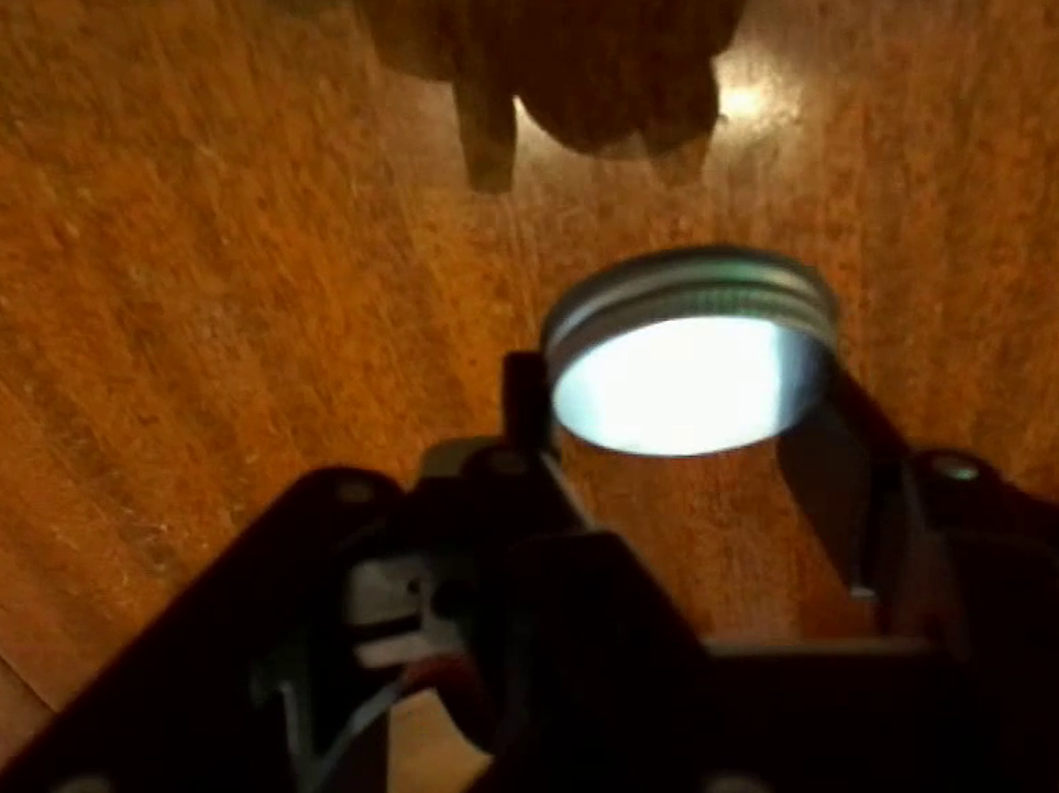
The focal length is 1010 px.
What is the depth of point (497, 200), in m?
0.194
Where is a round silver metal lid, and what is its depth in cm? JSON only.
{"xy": [690, 336], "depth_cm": 13.6}
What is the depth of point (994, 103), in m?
0.184
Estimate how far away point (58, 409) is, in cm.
22.6
